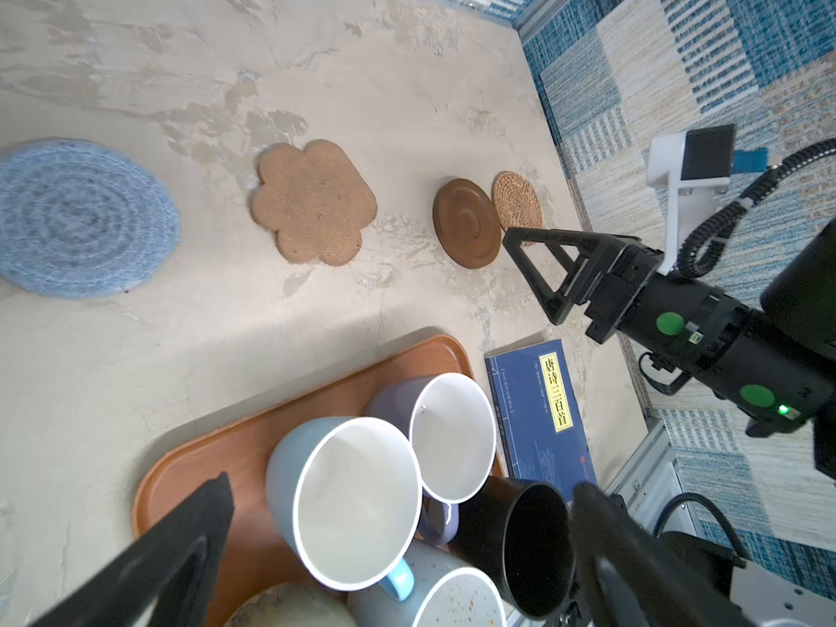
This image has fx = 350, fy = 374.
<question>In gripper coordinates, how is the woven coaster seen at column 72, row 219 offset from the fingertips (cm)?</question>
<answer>21.4 to the left, 2.7 up, 17.4 forward</answer>
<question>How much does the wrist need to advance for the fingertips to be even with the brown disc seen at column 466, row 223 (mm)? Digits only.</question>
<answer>379</answer>
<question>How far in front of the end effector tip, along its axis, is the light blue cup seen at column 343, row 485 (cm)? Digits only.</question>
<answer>12.0</answer>
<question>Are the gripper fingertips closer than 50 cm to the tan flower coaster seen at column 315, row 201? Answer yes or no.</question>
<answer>yes</answer>
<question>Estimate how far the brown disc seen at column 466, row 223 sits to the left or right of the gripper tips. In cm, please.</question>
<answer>9.1 to the right</answer>
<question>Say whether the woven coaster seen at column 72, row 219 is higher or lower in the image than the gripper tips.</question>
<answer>higher</answer>
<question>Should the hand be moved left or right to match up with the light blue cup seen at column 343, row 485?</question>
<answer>left</answer>
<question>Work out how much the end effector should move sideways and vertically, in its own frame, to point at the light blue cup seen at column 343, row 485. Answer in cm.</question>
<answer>4.0 to the left, 15.0 down</answer>
